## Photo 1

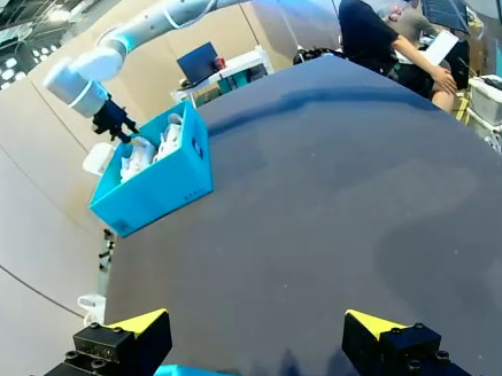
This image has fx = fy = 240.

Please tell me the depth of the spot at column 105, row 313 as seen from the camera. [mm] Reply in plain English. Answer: 440 mm or so.
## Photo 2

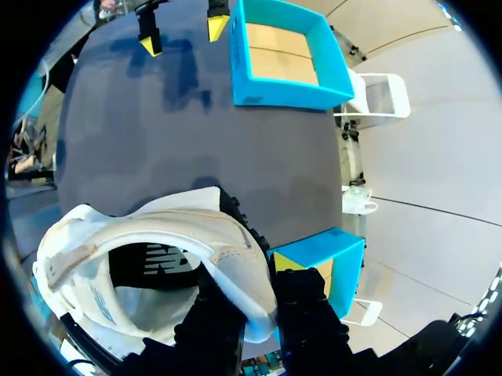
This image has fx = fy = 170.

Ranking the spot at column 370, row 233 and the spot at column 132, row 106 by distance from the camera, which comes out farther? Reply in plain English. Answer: I'd go with the spot at column 370, row 233.
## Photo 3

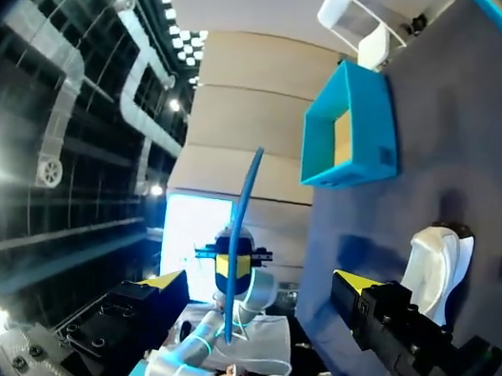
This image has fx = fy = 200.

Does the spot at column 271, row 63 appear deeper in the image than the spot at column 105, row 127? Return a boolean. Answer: false
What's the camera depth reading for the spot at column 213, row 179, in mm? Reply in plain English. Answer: Somewhere near 2061 mm.
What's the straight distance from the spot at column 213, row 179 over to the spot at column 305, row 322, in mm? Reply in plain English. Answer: The distance is about 1626 mm.
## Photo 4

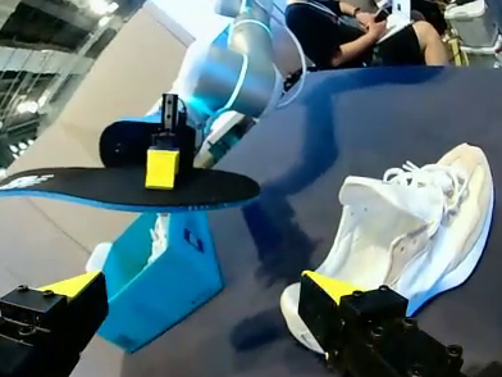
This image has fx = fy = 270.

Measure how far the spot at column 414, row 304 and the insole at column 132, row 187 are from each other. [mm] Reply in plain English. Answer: Close to 283 mm.
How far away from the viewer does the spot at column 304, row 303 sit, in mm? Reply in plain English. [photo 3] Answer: That's 821 mm.
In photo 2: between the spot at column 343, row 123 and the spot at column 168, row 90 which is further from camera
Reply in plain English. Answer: That would be the spot at column 343, row 123.
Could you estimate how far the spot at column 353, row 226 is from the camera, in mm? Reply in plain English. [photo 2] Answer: Estimated at 1713 mm.
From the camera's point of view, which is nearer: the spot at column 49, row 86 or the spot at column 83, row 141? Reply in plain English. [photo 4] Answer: Pretty sure it's the spot at column 83, row 141.
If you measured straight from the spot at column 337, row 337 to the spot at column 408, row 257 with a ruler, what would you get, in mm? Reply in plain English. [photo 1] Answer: approx 156 mm
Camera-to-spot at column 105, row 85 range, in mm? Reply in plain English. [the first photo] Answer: About 2174 mm from the camera.
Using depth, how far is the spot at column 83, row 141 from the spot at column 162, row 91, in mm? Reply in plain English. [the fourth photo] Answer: About 1026 mm, straight-line.
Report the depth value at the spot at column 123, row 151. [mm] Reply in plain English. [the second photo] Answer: I'd say 298 mm.
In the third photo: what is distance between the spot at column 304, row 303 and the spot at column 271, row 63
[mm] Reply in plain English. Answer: Looks like 2542 mm.
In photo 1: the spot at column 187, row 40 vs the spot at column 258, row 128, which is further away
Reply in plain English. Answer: The spot at column 187, row 40 is further.
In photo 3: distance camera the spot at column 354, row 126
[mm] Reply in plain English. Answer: Close to 383 mm.
